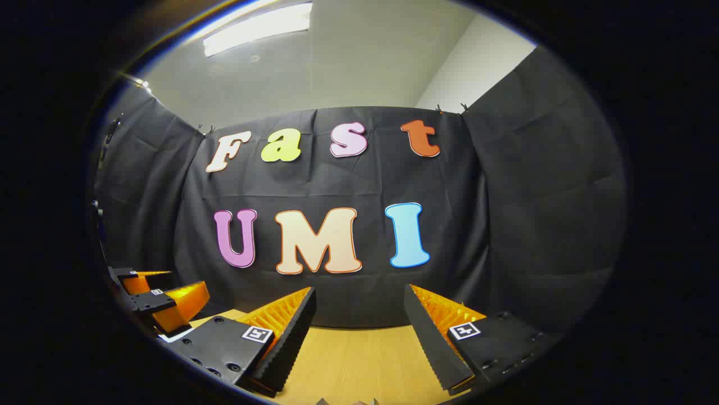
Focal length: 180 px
camera proximity the point at 344,279 vs the point at 338,198: The point at 344,279
camera depth of the point at 222,195: 74.0 centimetres
camera depth of the point at 503,167: 68.9 centimetres
depth at the point at 308,251: 70.3 centimetres
closest to lens, the point at 465,190 or the point at 351,83: The point at 465,190
